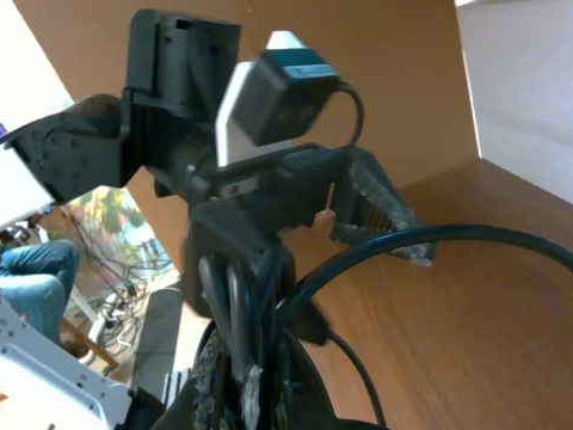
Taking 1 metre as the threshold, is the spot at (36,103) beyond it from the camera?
yes
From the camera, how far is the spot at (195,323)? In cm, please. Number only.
82.6
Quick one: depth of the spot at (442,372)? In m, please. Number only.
0.549
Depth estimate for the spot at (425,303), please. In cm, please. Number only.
66.2
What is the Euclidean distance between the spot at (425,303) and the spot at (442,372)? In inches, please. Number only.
5.2
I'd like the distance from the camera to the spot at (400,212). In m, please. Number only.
0.235
